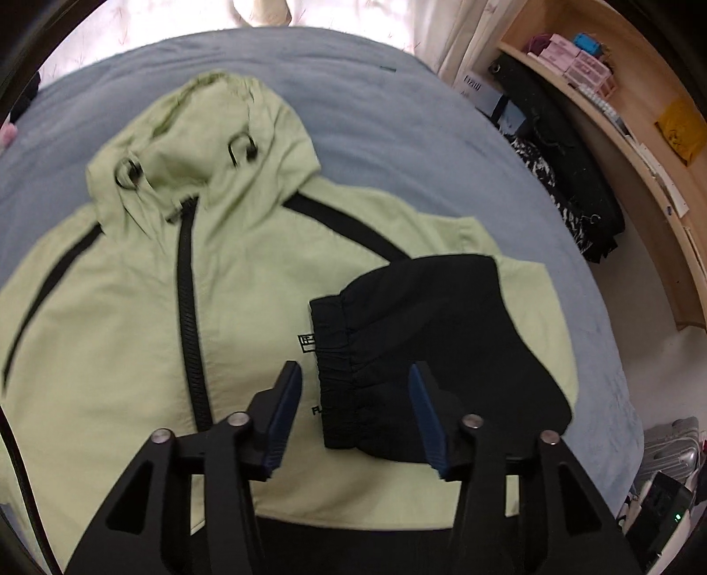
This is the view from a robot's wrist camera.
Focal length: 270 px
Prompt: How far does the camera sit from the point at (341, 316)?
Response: Approximately 19.7 cm

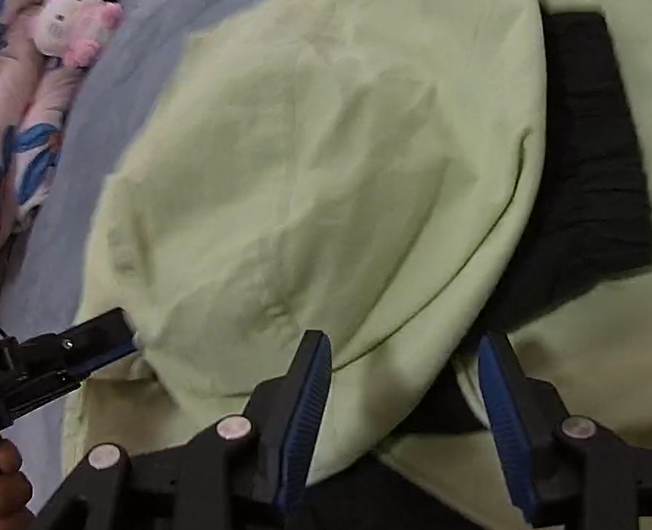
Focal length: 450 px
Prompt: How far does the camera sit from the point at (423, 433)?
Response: Approximately 14.7 cm

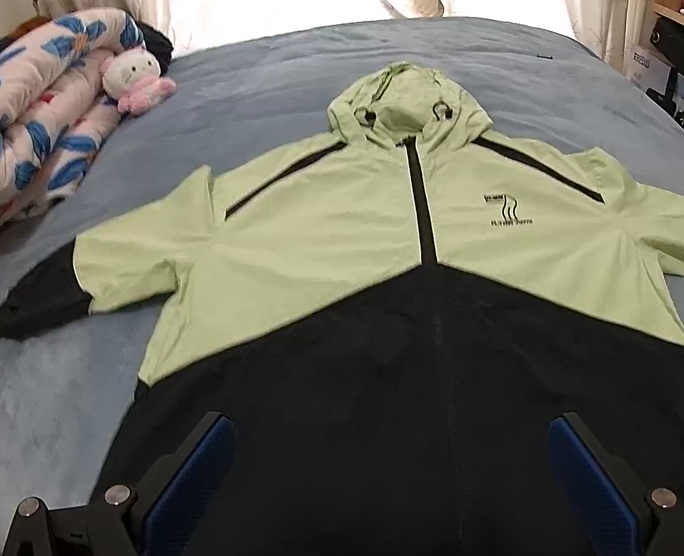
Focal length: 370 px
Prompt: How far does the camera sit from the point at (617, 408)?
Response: Approximately 23.1 cm

